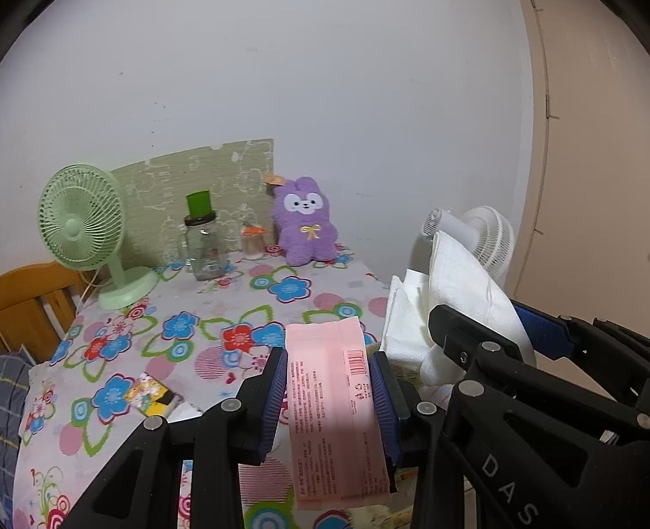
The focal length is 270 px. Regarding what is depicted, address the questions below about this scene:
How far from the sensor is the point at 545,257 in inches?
33.32

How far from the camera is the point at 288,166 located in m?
0.645

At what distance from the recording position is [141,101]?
43.9 cm

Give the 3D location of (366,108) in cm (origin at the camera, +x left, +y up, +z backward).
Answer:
(-11.0, 43.0, -63.3)

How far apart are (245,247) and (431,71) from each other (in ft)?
2.512

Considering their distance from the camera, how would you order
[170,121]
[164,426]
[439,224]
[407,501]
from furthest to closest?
[439,224], [170,121], [407,501], [164,426]

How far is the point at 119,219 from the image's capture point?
38.6cm

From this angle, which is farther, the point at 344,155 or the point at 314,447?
the point at 344,155

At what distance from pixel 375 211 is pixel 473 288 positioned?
687 mm

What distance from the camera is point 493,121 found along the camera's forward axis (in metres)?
0.753

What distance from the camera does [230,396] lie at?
28.7cm

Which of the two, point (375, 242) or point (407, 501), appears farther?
point (375, 242)

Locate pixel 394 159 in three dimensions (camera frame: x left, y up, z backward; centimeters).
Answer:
(-20.1, 31.1, -72.3)

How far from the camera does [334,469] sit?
0.079 m

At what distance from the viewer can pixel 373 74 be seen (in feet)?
1.940

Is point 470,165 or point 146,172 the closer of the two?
point 146,172

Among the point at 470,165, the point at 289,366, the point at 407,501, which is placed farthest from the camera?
the point at 470,165

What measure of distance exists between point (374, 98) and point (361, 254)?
0.478 metres

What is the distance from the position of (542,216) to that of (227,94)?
1205 millimetres

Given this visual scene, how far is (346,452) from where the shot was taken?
0.084m

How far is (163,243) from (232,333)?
0.393 meters

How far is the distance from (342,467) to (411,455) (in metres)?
0.039

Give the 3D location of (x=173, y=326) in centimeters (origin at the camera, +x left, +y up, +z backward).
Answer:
(26.7, -10.4, -40.7)
